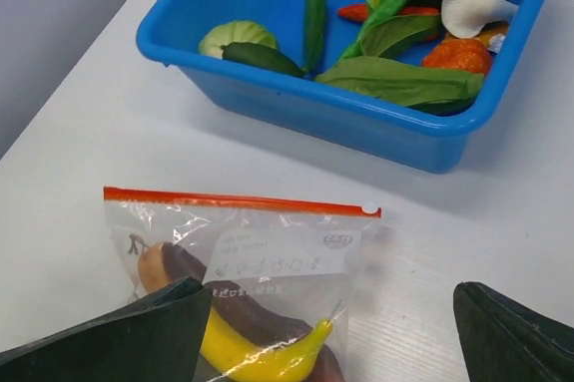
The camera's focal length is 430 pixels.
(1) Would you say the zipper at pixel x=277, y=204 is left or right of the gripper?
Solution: Left
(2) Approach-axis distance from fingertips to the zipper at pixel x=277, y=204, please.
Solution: Approximately 8.6 inches
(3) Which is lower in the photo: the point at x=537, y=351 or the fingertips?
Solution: The point at x=537, y=351
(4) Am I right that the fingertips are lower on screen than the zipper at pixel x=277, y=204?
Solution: Yes
